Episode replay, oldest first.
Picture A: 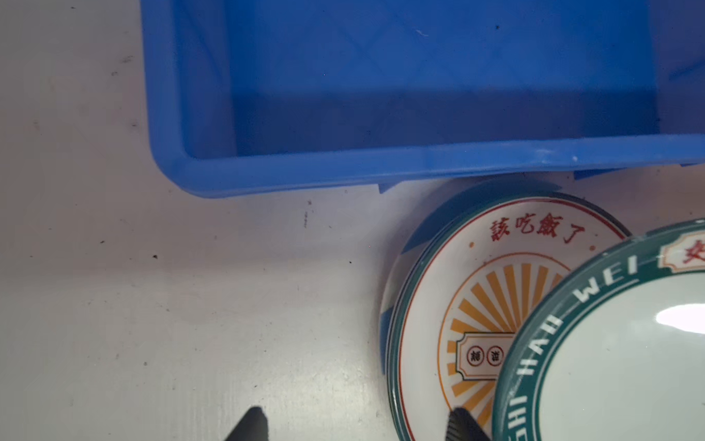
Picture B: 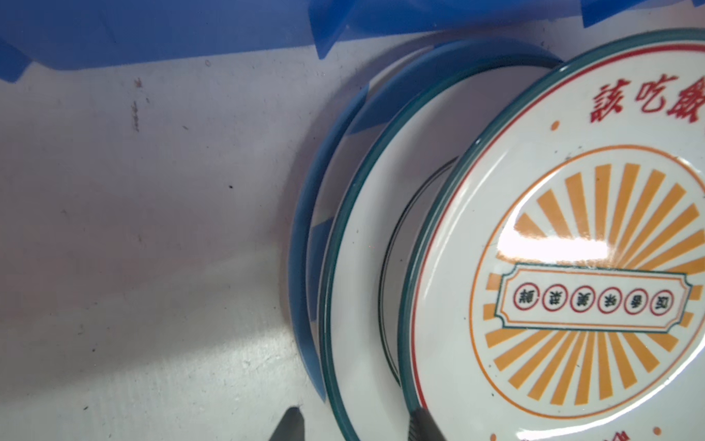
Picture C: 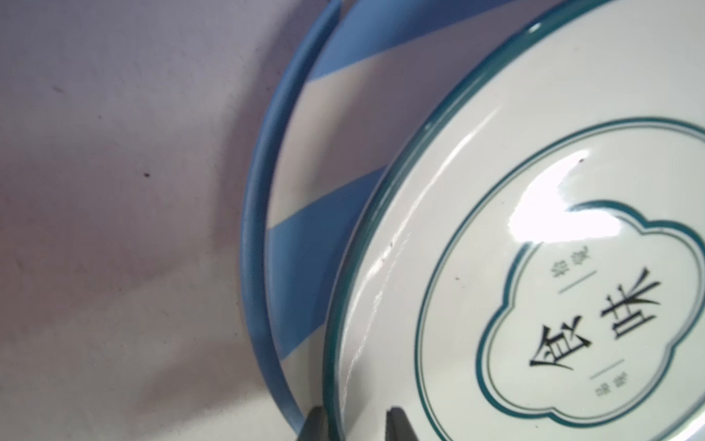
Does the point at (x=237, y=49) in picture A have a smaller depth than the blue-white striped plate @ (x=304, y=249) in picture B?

no

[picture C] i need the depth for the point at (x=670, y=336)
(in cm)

12.6 centimetres

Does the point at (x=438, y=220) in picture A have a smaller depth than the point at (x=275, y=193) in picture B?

no

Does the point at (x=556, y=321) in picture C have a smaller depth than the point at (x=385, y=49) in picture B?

yes

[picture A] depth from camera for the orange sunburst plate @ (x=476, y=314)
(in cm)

22.8 centimetres

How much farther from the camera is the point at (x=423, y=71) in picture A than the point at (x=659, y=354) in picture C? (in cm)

11.1 centimetres

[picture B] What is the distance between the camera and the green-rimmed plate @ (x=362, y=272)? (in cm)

13.9 centimetres

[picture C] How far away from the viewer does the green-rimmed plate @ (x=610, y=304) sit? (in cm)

11.8 centimetres

